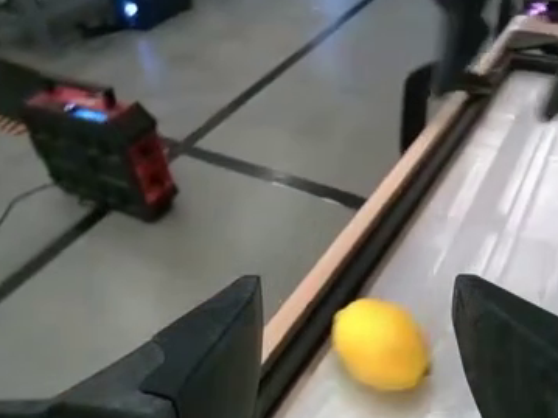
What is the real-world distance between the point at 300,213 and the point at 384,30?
1.607 m

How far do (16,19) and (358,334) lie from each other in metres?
3.457

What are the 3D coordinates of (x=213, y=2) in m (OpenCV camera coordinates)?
(-0.446, -1.435, 3.535)

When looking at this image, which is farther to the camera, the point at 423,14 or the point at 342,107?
the point at 423,14

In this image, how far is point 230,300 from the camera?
91mm

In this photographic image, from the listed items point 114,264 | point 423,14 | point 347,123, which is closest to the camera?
point 114,264

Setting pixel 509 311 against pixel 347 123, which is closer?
pixel 509 311

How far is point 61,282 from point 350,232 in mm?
1434

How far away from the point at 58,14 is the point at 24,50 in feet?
1.027

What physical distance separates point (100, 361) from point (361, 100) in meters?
1.548

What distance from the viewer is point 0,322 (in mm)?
1545

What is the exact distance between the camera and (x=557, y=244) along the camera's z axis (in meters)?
0.401

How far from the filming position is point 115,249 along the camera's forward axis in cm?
172.8

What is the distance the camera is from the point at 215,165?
2.033 meters

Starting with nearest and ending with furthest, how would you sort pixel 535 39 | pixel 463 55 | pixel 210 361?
pixel 210 361 < pixel 463 55 < pixel 535 39

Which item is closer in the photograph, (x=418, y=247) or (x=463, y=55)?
(x=463, y=55)

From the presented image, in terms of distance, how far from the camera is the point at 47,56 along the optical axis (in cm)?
308.0

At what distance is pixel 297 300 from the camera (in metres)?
0.381

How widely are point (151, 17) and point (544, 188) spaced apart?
10.524 feet

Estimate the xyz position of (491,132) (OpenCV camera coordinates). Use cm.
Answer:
(23.0, -8.2, 52.9)

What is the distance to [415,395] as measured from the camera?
32.0 cm

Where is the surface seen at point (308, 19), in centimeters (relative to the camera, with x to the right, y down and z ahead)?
(18.7, -116.8, 310.3)

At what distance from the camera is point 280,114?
7.473 feet
